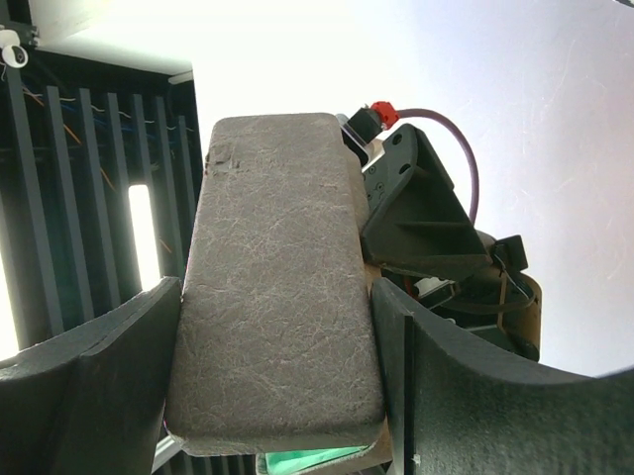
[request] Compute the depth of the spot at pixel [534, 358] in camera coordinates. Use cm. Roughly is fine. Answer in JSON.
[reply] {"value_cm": 32}
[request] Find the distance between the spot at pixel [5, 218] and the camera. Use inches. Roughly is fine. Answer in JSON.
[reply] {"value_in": 62}
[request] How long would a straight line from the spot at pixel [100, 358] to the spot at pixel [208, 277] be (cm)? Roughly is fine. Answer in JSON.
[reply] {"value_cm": 6}
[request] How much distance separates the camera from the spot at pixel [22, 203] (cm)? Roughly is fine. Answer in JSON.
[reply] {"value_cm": 156}
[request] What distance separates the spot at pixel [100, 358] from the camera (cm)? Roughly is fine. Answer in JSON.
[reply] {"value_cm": 8}
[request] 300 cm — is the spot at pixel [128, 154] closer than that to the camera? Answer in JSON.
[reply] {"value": true}
